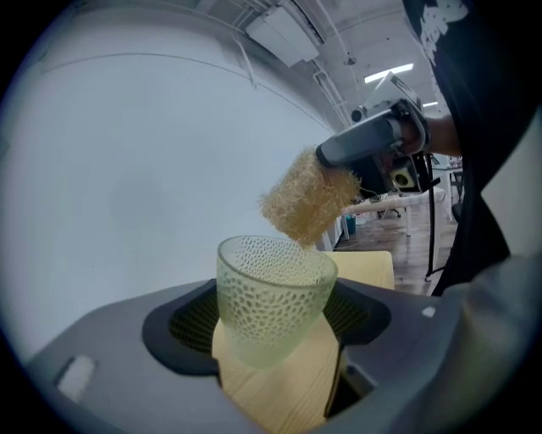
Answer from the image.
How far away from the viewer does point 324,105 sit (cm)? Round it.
245

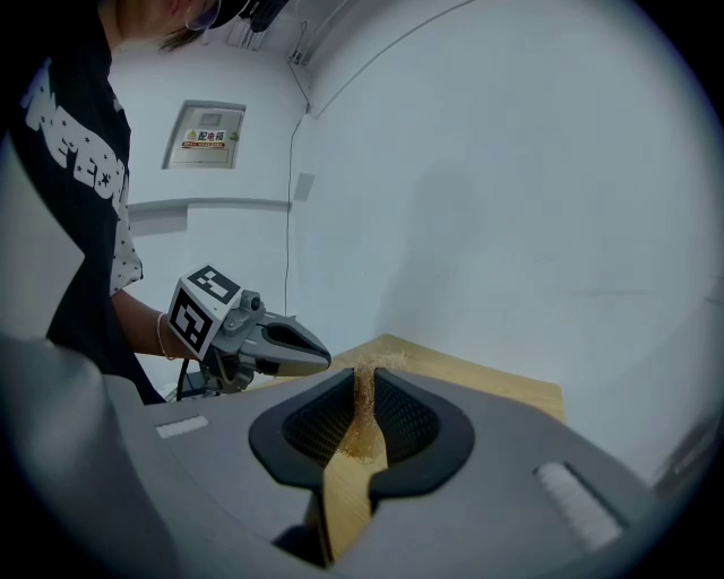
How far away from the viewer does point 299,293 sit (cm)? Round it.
124

